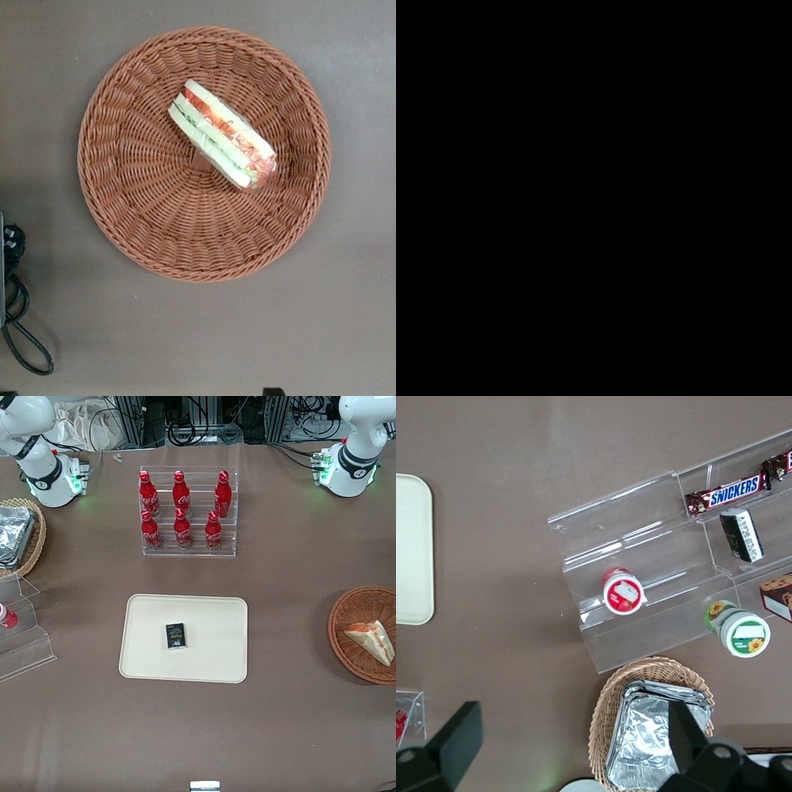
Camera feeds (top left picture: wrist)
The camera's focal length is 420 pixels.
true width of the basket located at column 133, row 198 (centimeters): 29.0
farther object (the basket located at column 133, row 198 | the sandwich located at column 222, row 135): basket
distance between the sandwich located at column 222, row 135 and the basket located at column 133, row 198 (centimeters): 15.9
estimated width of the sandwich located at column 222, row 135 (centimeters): 5.3
